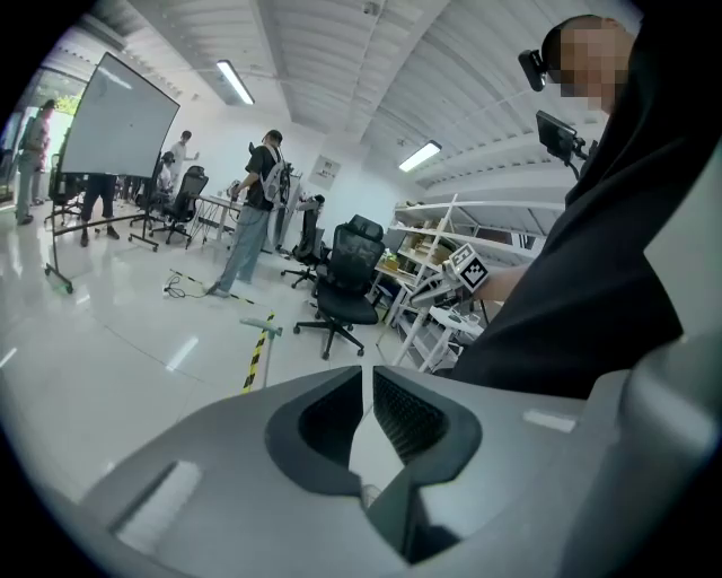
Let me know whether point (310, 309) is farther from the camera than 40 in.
yes
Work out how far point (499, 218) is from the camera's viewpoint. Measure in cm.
about 160.9 cm
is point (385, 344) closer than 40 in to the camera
no
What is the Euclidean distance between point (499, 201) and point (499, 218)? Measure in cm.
about 40.2 cm
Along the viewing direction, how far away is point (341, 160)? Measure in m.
about 3.030 m
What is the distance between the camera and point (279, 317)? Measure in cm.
about 151.3 cm
